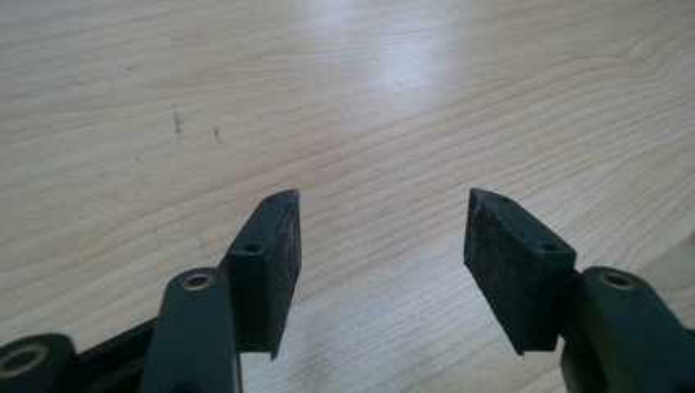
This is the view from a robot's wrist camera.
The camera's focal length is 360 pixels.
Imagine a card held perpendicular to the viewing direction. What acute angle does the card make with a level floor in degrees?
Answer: 37
